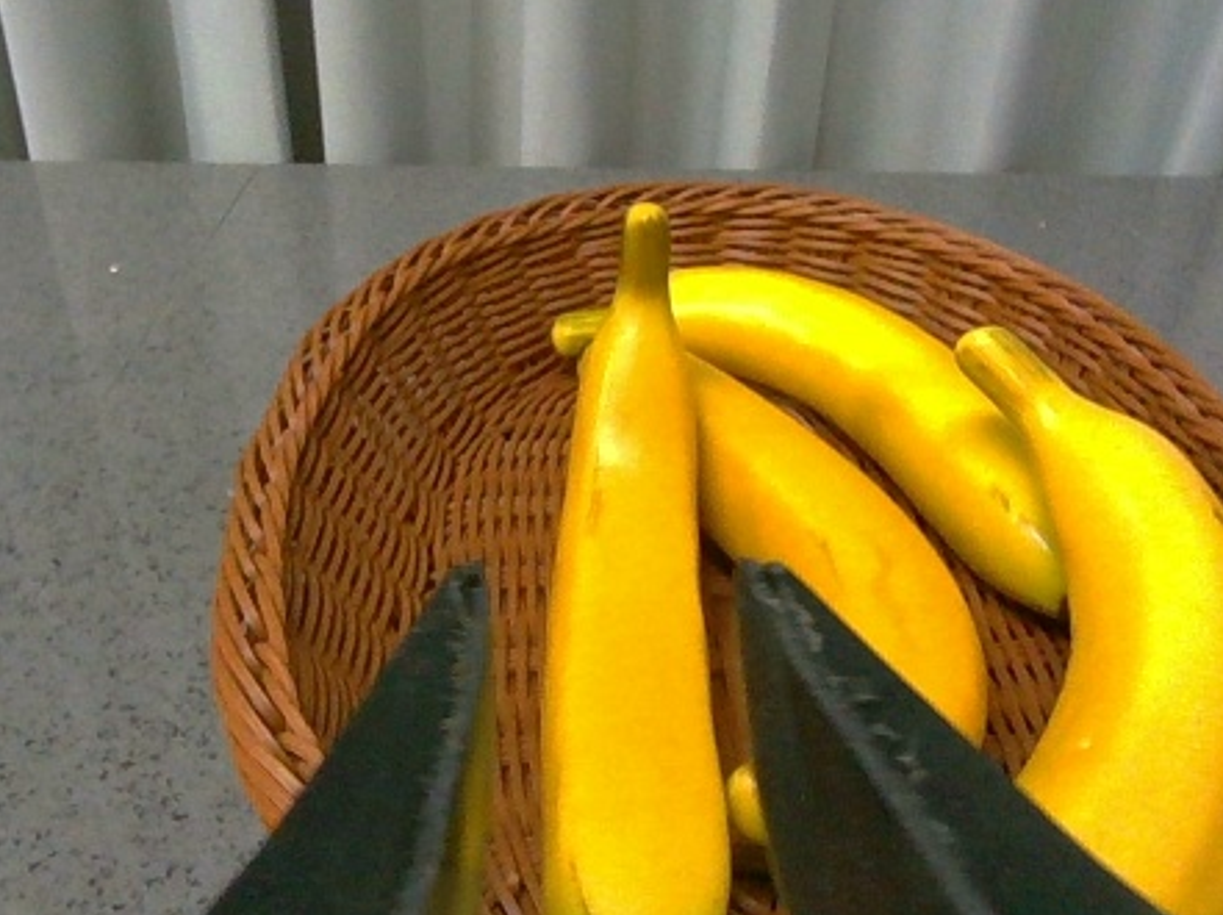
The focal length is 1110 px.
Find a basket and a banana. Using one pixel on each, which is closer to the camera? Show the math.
Basket: at (406, 458), depth ≈ 34.3 cm
Banana: at (633, 783), depth ≈ 20.7 cm
Compare the depths: 20.7 < 34.3
Closer to the camera: banana
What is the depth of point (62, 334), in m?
0.462
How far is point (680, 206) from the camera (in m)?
0.417
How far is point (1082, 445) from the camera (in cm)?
27.0
